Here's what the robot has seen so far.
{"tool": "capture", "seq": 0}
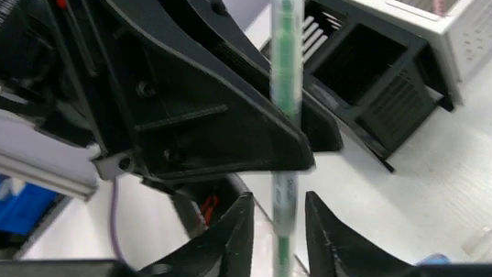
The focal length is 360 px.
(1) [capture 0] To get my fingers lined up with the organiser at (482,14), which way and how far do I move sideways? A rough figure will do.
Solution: Roughly 19 centimetres to the right for the organiser at (482,14).
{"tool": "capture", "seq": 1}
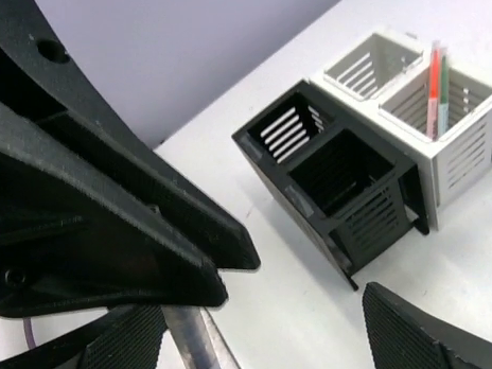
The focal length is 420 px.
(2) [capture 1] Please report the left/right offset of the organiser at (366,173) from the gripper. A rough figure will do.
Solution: Approximately 11 centimetres to the right.
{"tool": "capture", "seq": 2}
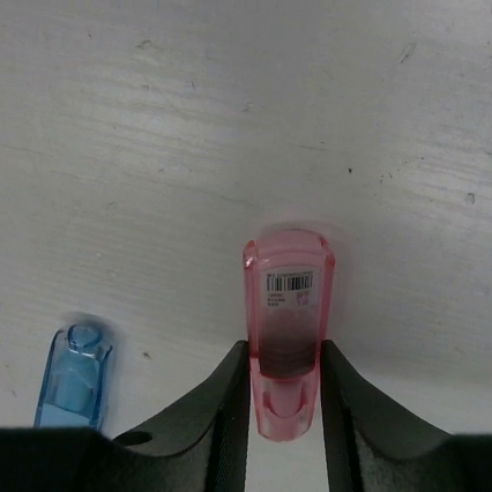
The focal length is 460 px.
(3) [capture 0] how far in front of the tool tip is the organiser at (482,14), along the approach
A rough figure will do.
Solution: 24 centimetres forward.
